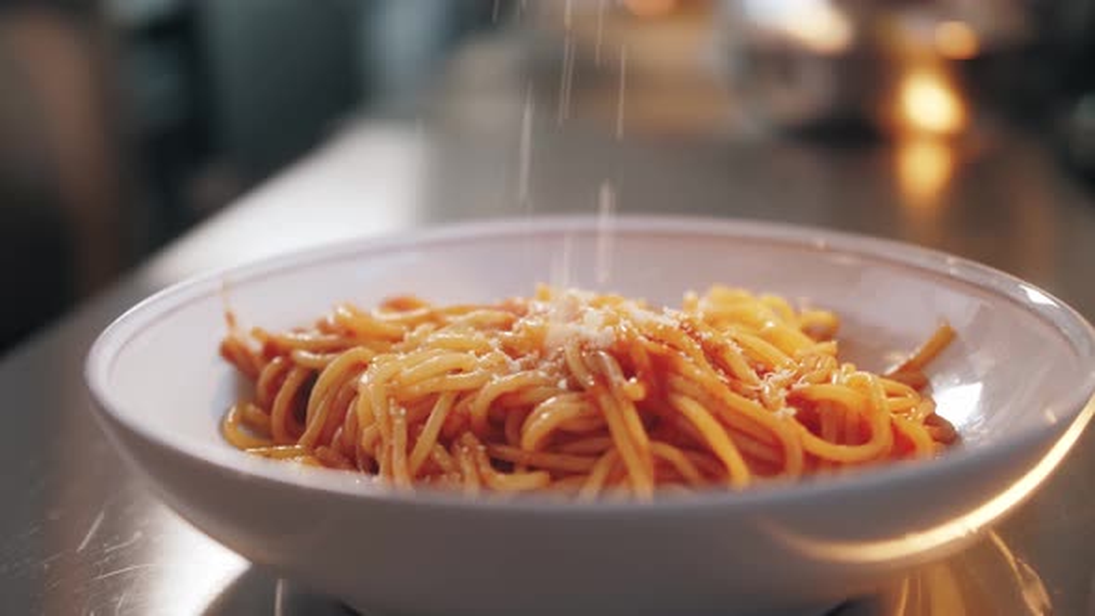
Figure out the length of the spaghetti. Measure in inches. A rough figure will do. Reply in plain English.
Taking its longest dimension, the spaghetti measures about 6 inches.
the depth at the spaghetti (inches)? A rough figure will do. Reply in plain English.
The distance from the camera to the spaghetti is 18 inches.
